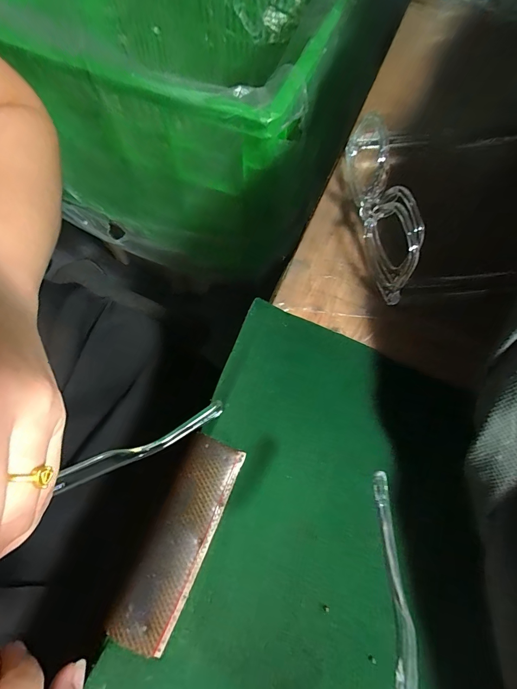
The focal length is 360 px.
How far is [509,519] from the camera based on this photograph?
7.24 inches

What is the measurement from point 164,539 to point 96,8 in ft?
3.22

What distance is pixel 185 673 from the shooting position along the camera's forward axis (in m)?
0.20

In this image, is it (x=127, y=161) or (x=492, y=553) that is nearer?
(x=492, y=553)

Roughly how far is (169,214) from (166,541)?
576mm

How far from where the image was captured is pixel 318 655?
20.1cm

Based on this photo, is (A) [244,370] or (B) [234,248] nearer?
(A) [244,370]

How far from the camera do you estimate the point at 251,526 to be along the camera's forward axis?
223 millimetres

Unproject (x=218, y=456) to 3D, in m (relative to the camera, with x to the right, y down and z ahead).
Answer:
(-0.026, 0.073, 0.231)

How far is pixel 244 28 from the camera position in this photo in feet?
2.14

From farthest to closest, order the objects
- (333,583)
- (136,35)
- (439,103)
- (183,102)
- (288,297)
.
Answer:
(136,35) → (439,103) → (183,102) → (288,297) → (333,583)

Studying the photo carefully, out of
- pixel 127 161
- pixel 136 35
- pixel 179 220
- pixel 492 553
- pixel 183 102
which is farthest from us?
pixel 136 35

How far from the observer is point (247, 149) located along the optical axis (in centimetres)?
47.8

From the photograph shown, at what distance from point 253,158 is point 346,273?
296 millimetres

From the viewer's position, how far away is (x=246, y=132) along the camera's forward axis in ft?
1.48

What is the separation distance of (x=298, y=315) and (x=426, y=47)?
387 millimetres

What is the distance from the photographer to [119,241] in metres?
0.72

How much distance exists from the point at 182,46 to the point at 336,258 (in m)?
0.76

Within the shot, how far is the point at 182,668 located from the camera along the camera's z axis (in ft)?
0.64

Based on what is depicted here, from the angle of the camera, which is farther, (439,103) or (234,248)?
(234,248)

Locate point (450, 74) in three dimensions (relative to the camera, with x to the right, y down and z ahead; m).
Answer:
(0.255, -0.359, 0.473)

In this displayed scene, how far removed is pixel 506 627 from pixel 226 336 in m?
0.68

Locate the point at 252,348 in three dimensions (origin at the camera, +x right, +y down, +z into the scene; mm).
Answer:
(-4, 3, 257)
